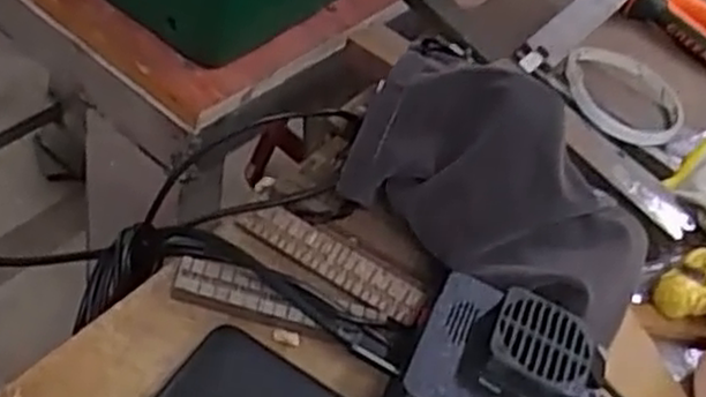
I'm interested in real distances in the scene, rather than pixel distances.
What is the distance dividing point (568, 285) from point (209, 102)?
9.75 inches

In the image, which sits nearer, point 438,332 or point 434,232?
point 438,332

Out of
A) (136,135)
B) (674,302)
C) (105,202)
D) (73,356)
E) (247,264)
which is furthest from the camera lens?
(105,202)

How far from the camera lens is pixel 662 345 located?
44.8 cm

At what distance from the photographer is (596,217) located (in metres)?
0.416

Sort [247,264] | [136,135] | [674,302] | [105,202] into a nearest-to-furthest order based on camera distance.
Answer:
[247,264]
[674,302]
[136,135]
[105,202]

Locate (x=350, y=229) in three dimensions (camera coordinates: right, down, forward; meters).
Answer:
(-0.002, 0.015, 0.431)

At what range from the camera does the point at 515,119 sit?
392 millimetres

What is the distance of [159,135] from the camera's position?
55.1 cm

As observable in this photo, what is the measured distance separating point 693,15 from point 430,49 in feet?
1.015

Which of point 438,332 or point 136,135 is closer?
point 438,332

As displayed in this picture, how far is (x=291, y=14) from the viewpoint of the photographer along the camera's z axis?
0.583 meters

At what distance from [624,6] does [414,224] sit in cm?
31.0

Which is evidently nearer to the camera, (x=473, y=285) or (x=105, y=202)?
(x=473, y=285)

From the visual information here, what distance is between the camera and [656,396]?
1.373 feet

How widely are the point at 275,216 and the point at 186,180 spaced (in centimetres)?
17.0

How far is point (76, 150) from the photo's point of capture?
4.433 feet

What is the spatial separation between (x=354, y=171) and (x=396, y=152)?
0.073 ft

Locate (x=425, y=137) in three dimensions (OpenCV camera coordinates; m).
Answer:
(0.033, -0.028, 0.401)

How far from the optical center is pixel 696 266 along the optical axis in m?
0.454

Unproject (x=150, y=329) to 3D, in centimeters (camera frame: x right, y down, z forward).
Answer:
(-9.0, 5.8, 37.4)

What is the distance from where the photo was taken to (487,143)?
38.9cm

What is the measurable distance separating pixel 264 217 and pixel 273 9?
196 mm
